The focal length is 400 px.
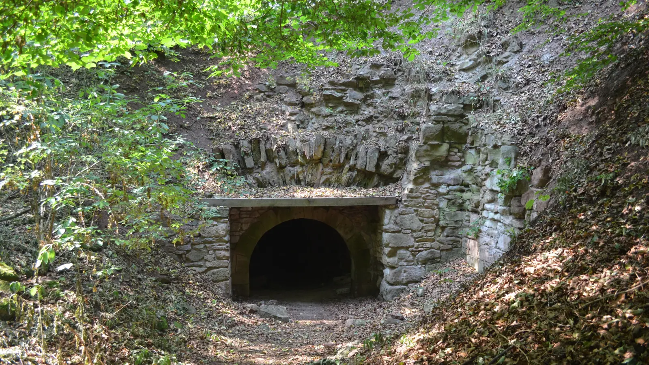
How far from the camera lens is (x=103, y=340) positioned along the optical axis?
326cm

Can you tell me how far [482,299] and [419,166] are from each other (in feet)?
12.4

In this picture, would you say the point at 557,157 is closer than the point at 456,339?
No

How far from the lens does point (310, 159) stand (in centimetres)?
702

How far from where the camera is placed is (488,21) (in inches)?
291

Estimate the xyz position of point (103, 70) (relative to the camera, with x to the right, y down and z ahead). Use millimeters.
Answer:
(-1816, -920, 3299)

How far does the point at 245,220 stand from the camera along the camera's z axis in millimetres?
6969

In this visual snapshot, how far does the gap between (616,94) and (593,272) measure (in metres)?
2.42

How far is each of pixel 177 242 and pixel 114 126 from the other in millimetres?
2762

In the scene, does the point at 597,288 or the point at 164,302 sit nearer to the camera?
the point at 597,288

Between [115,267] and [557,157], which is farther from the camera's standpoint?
[557,157]

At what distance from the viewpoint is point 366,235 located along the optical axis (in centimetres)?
753

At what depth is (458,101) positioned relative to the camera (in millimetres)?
6609

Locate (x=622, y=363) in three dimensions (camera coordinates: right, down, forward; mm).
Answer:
(1323, 804, 1785)

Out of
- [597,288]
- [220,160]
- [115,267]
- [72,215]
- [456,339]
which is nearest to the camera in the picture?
[597,288]

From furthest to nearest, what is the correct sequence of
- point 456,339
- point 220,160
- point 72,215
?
point 220,160 → point 72,215 → point 456,339

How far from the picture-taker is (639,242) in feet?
7.82

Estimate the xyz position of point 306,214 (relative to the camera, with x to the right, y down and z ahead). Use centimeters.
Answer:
(-34, 58, 732)

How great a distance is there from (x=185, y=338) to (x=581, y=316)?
3.65m

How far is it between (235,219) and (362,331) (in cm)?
300

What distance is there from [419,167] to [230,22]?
4182 mm

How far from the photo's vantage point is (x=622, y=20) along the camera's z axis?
4.54 metres

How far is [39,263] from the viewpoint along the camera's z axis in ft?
9.29
